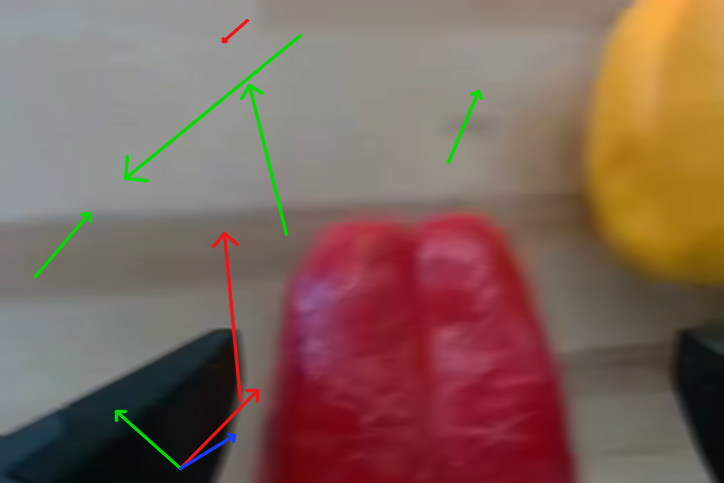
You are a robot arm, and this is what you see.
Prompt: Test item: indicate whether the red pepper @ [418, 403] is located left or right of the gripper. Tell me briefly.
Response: Should be left.

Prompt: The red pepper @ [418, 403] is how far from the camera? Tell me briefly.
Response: About 4.2 inches from the camera.

